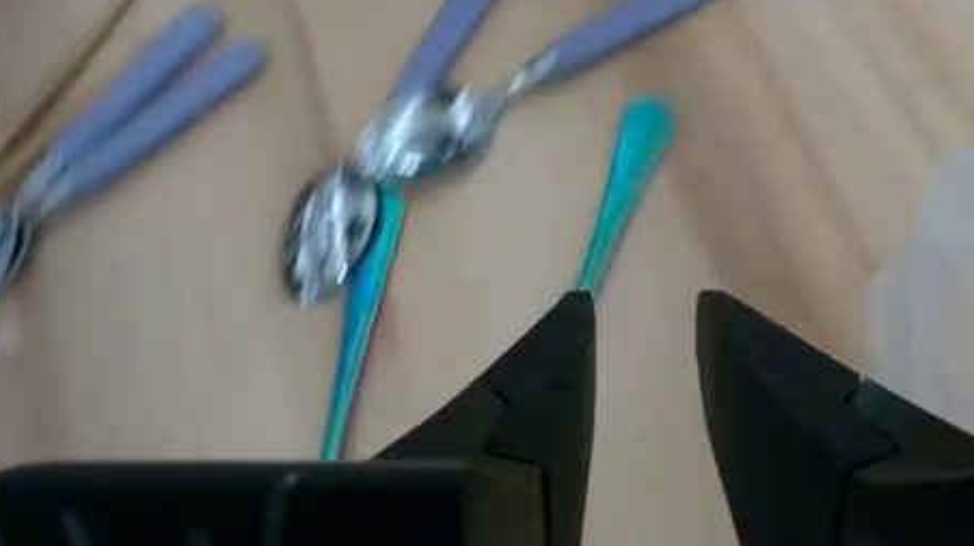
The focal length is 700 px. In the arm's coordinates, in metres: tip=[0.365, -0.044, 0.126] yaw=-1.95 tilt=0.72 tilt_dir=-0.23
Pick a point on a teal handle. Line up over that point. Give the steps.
Teal handle: at (627, 175)
Going straight down, the gripper lands at: (670, 386)
Offset right in the image ~ -0.013 m
Offset up in the image ~ 0.075 m
Image right, in the arm's axes = (cos(yaw), sin(yaw)) = (cos(-1.95), sin(-1.95)) = (-0.370, -0.929)
Image up, in the arm's axes = (-sin(yaw), cos(yaw)) = (0.929, -0.370)
Move = offset right * image right + offset up * image up = -0.013 * (-0.370, -0.929) + 0.075 * (0.929, -0.370) = (0.074, -0.016) m
Goal = tip + move = (0.365, -0.044) + (0.074, -0.016) = (0.439, -0.060) m
Distance to move = sqrt(0.074**2 + (-0.016)**2) = 0.076 m
Lined up before moving (within 0.02 m)? 0.076 >= 0.02, so no
